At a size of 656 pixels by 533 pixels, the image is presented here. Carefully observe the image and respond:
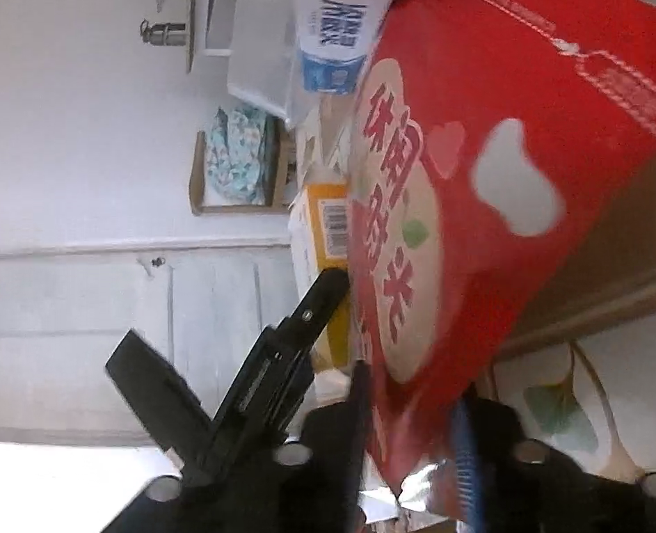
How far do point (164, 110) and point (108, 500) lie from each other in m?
1.658

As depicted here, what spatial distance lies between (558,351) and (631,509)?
0.307ft

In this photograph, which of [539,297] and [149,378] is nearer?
[539,297]

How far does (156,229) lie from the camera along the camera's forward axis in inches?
69.25

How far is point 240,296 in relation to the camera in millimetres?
1879

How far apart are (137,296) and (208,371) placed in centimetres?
45.2

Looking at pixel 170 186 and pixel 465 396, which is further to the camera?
pixel 170 186

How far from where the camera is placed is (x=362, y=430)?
9.6cm

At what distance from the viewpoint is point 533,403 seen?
0.157 meters

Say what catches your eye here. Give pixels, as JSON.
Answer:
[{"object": "red snack bag", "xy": [515, 158]}]

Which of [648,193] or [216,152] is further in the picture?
[216,152]

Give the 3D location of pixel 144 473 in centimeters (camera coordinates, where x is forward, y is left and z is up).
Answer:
(138.0, 72.8, -76.3)

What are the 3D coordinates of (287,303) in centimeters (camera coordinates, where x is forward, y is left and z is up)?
(192.0, 18.4, -16.6)

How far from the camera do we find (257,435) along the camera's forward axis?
203 millimetres

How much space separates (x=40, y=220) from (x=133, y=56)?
915mm

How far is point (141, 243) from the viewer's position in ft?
5.746

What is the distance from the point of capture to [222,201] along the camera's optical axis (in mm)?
1631

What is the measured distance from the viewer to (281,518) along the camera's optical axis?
0.216ft
